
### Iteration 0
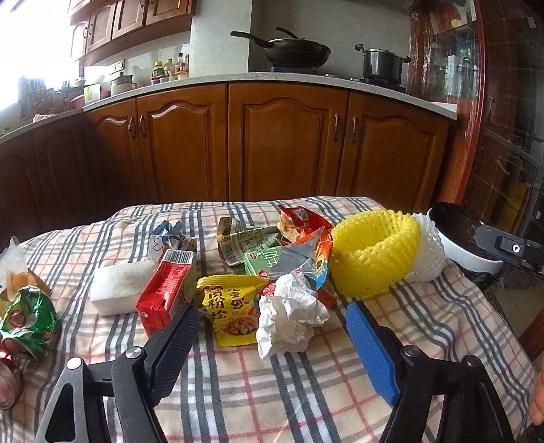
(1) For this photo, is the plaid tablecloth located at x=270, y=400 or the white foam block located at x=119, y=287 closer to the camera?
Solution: Looks like the plaid tablecloth.

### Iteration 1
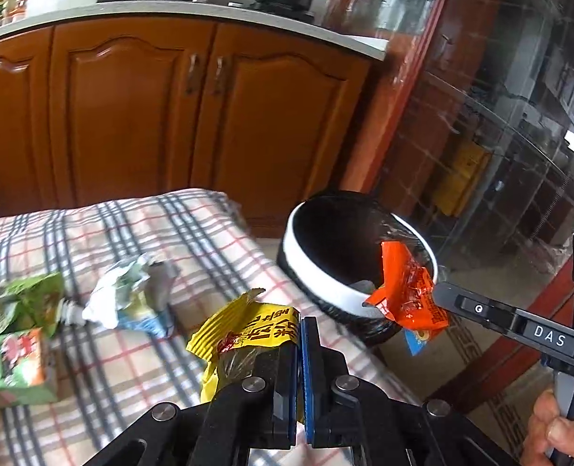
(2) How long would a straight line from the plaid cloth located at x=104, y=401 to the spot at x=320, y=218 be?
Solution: It comes to 0.33 m.

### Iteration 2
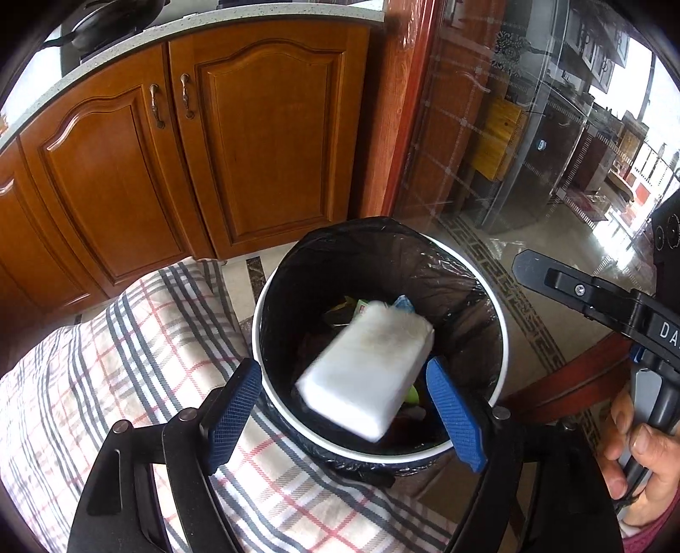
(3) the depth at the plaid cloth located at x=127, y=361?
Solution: 0.17 m from the camera.
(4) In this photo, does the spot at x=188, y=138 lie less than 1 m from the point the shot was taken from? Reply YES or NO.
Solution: YES
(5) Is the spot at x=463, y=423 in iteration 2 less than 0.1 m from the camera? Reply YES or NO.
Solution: YES
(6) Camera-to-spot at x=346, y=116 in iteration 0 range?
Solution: Approximately 0.83 m.
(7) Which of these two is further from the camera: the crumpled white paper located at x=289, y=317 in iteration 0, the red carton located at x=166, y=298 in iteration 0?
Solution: The red carton is the farther one.
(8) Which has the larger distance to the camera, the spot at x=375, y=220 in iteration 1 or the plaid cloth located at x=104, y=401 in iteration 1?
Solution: The spot at x=375, y=220 in iteration 1 is more distant.
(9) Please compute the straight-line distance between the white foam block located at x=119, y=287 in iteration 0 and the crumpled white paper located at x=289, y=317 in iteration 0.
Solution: About 0.19 m apart.
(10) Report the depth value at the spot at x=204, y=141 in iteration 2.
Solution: Approximately 0.49 m.
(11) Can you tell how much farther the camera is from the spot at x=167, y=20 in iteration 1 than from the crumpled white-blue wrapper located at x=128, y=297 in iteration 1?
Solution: 0.36 m farther.
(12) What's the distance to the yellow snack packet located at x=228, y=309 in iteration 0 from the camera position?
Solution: Depth: 0.19 m.
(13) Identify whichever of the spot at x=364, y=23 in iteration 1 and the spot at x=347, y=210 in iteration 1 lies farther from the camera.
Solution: The spot at x=364, y=23 in iteration 1, by depth.
